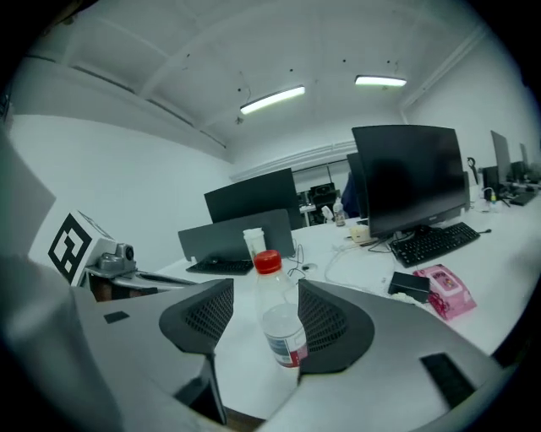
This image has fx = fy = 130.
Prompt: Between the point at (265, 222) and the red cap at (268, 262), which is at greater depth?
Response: The point at (265, 222).

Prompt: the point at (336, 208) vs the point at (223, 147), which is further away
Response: The point at (223, 147).

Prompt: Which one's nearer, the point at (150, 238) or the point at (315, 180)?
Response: The point at (150, 238).

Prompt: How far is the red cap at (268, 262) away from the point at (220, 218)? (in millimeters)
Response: Roughly 768 mm.

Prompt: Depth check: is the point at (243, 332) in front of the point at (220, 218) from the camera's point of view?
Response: Yep.

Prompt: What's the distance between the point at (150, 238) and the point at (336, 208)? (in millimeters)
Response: Roughly 2027 mm.

